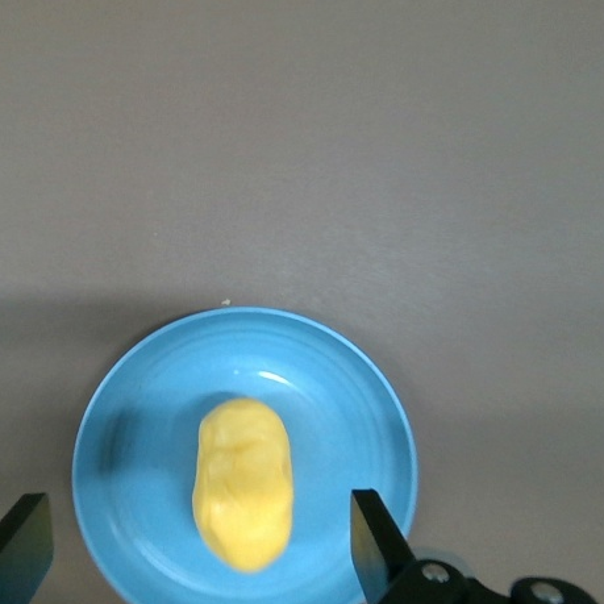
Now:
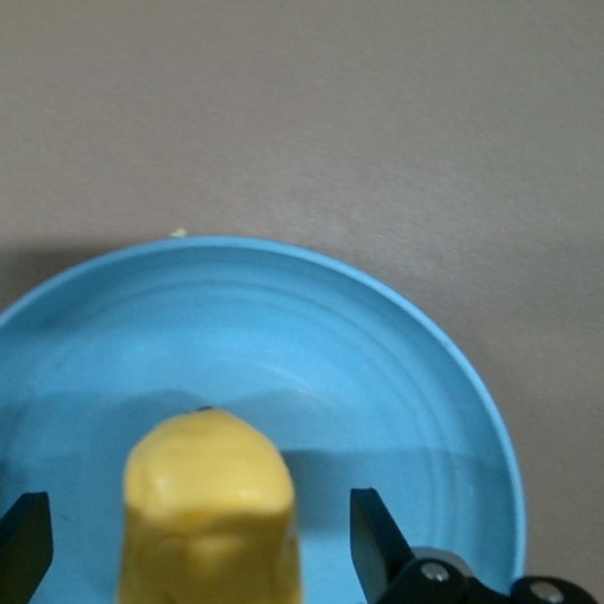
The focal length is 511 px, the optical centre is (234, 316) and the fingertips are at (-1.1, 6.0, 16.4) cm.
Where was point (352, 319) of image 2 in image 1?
[323, 352]
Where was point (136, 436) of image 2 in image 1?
[203, 413]
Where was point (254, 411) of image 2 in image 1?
[268, 401]
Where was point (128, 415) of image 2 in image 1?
[196, 403]
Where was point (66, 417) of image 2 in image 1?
[160, 404]
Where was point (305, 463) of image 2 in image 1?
[295, 429]
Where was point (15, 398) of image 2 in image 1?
[132, 392]
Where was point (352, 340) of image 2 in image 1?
[322, 363]
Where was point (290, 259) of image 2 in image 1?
[288, 319]
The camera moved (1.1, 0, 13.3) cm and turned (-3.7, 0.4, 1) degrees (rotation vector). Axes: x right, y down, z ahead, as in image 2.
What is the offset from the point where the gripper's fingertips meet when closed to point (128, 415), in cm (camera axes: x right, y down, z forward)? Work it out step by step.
Match in image 1: (196, 403)
Lens distortion: small
With the camera's turn undone = (196, 403) rotated by (3.7, -0.4, -1) degrees = (194, 370)
Parallax in x = 194 - 128 = 66 px
Pixels from centre = 194 - 234 = -40 px
Depth = (focal length * move right - pixels from centre * move ahead) / parallax = (511 * 1.1 - (-40) * 13.3) / 66 = (562.1 - (-532)) / 66 = 1094.1 / 66 = 16.6 cm
Right of the camera = (x - centre x) * depth / focal length = (128 - 234) * 16.6 / 511 = -3.4 cm
Down from the camera = (y - centre y) * depth / focal length = (415 - 316) * 16.6 / 511 = 3.2 cm
From the fingertips = (right, down, depth) - fingertips = (-3.4, 3.2, 16.6) - (-1.1, 6.0, 16.4) = (-2.3, -2.8, 0.2) cm
If I closed now, would that point be between the fingertips? no
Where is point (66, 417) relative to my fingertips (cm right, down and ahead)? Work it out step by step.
Match in image 1: (160, 404)
Lens distortion: small
With the camera's turn undone = (160, 404) rotated by (3.7, -0.4, -1) degrees = (158, 372)
Parallax in x = 158 - 66 = 92 px
Pixels from centre = 158 - 234 = -76 px
Depth = (focal length * move right - pixels from centre * move ahead) / parallax = (511 * 1.1 - (-76) * 13.3) / 92 = (562.1 - (-1010.8)) / 92 = 1572.9 / 92 = 17.1 cm
Right of the camera = (x - centre x) * depth / focal length = (66 - 234) * 17.1 / 511 = -5.6 cm
Down from the camera = (y - centre y) * depth / focal length = (417 - 316) * 17.1 / 511 = 3.4 cm
From the fingertips = (right, down, depth) - fingertips = (-5.6, 3.4, 17.1) - (-1.1, 6.0, 16.4) = (-4.5, -2.6, 0.7) cm
If I closed now, would that point be between the fingertips? no
